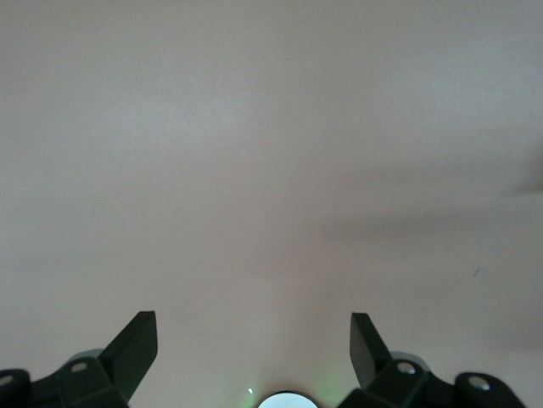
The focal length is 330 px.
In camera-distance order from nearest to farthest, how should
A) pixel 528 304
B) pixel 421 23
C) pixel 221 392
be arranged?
pixel 421 23
pixel 528 304
pixel 221 392

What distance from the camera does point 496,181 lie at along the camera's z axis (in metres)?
0.582

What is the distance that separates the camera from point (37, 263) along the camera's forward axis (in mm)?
662

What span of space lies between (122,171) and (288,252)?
0.346 meters

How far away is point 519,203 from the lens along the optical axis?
1.929ft

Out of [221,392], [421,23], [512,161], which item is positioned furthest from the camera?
[221,392]

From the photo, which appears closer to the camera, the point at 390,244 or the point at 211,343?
the point at 390,244

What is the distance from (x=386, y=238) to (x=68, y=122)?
0.626 metres

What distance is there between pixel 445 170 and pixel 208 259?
1.540 feet

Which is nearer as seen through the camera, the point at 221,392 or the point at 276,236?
the point at 276,236

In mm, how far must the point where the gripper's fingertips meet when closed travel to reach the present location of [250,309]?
517

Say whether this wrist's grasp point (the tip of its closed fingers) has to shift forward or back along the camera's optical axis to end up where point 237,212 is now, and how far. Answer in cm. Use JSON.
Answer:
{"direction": "forward", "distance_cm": 45.5}

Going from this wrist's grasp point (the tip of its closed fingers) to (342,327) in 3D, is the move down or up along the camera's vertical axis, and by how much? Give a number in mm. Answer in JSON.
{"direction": "down", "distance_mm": 178}

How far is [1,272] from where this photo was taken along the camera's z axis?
67.0cm

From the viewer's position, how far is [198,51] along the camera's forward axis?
562mm

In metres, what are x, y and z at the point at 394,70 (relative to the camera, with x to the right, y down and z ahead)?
(0.203, -0.231, 0.553)

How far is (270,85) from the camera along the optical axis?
568 millimetres

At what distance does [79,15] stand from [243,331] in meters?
0.652

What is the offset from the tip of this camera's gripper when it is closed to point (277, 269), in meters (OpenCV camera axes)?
(0.018, 0.056, 0.474)

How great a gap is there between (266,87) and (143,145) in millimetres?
247

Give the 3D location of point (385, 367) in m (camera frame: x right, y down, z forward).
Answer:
(0.037, 0.053, 0.108)

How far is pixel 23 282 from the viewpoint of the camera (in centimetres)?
67.3

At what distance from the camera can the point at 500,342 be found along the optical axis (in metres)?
0.647

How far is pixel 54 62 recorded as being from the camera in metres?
0.578

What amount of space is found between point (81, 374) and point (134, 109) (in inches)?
22.43

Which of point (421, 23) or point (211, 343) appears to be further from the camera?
point (211, 343)

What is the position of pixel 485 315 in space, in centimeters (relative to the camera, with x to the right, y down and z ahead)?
(41.3, 21.1, 63.6)
